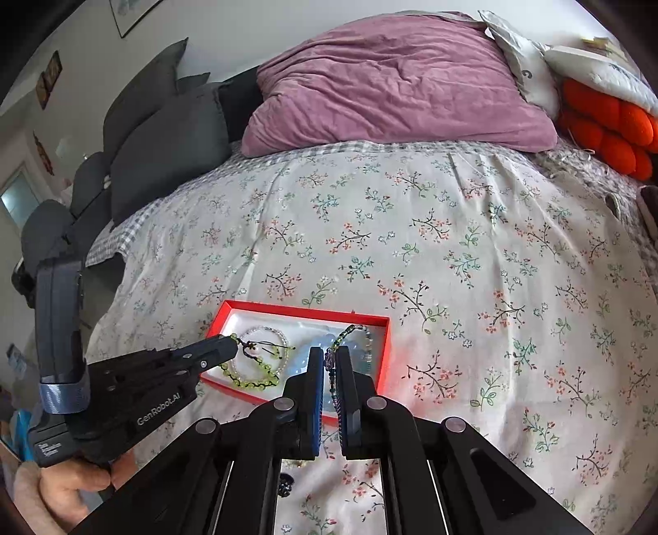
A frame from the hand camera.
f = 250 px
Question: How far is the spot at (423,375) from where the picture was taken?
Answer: 219 millimeters.

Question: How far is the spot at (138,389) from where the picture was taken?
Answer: 98 millimeters.

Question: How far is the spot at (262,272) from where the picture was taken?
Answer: 347 millimeters.

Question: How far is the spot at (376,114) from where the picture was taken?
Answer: 460 millimeters.

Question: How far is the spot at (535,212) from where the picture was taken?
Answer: 258 millimeters.

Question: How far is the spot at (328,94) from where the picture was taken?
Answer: 477 millimeters.

